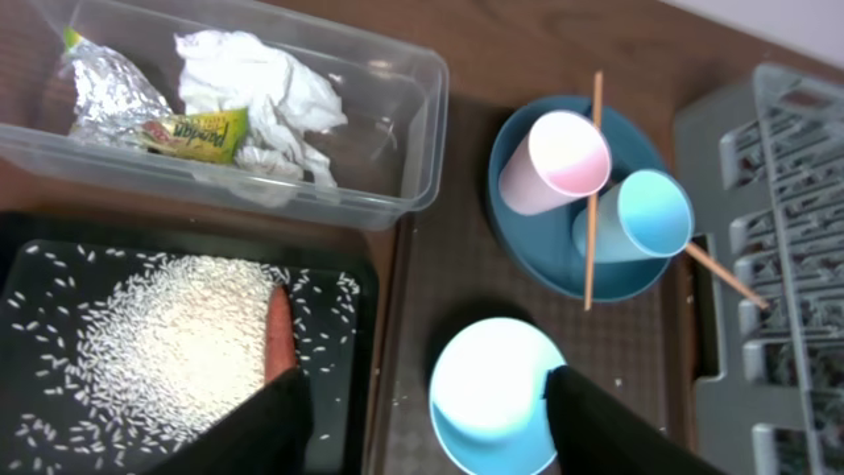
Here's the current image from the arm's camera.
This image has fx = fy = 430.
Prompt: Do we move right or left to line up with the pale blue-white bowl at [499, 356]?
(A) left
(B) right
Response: (B) right

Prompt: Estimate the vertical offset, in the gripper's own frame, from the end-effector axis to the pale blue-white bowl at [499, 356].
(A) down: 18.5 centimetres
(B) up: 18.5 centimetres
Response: (A) down: 18.5 centimetres

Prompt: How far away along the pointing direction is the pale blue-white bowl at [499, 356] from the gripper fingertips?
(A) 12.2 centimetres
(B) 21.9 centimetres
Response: (B) 21.9 centimetres

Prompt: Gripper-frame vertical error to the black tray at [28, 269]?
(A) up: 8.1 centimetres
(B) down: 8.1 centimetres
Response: (B) down: 8.1 centimetres

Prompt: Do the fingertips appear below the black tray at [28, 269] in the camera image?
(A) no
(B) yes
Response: (B) yes

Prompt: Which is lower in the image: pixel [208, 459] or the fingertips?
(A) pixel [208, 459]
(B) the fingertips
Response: (A) pixel [208, 459]

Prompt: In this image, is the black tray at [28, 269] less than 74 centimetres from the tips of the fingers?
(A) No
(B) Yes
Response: (B) Yes

